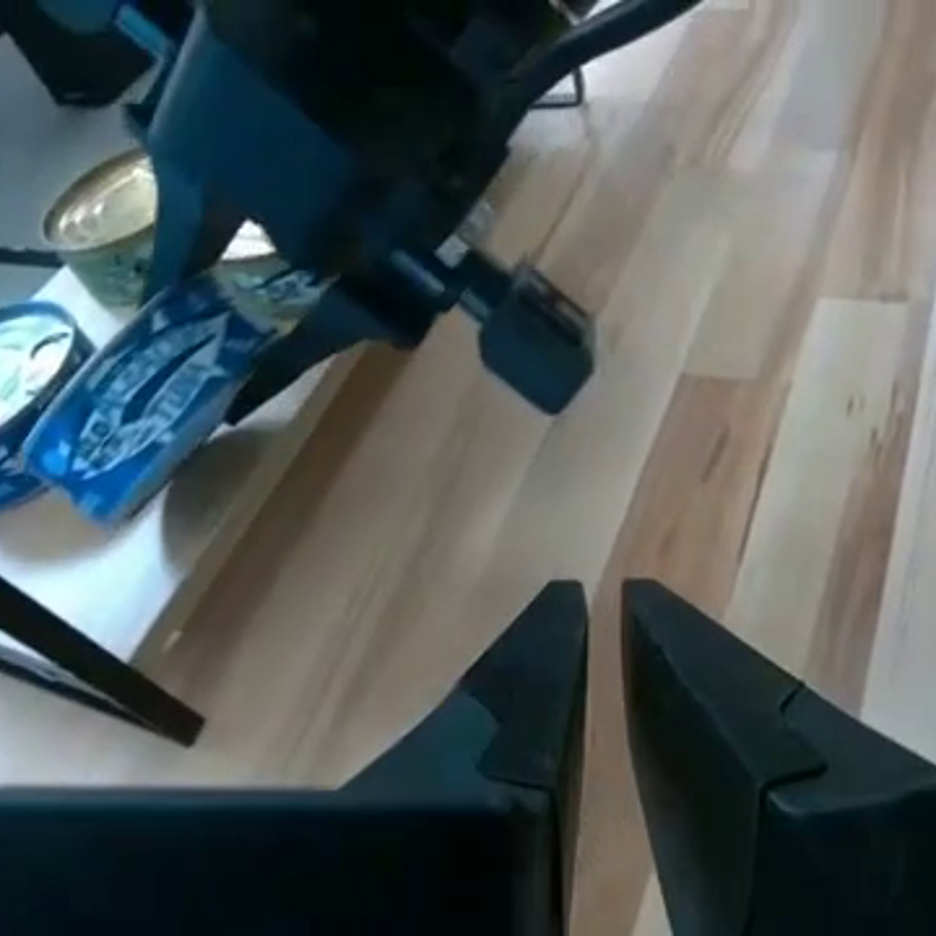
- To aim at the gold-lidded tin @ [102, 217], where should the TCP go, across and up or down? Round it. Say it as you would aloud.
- left eight inches; up one inch
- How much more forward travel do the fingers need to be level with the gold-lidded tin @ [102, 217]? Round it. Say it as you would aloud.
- twelve inches
